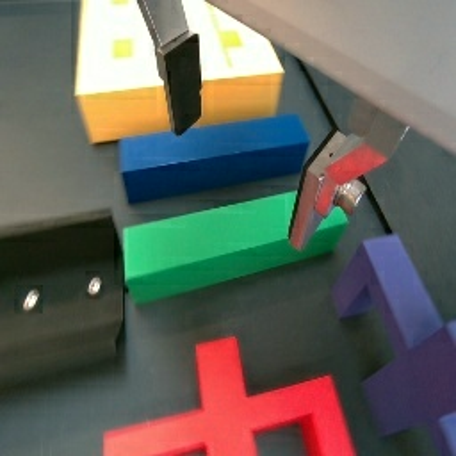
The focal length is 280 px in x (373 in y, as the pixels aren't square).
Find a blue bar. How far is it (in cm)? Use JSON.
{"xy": [157, 164], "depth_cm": 26.9}
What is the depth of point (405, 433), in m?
0.21
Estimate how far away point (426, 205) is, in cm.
27.1
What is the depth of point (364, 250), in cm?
20.7
